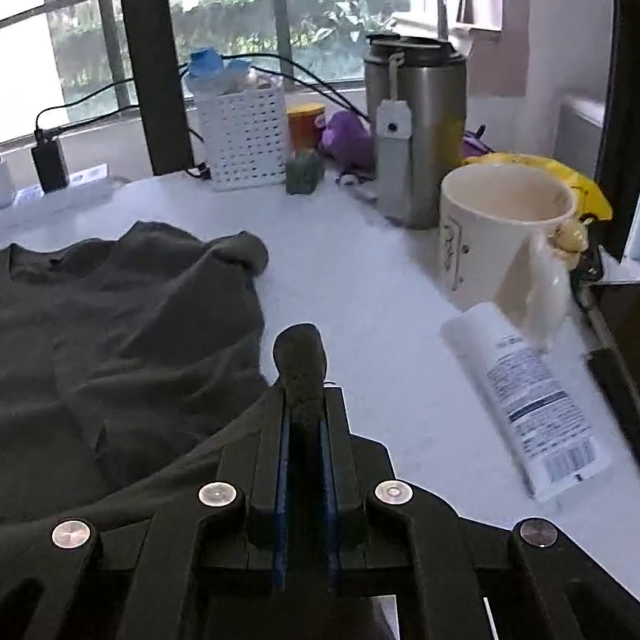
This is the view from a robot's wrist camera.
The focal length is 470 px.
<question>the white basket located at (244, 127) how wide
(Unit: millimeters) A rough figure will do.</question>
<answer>97 mm</answer>
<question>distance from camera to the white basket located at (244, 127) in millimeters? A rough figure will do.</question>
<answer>501 mm</answer>
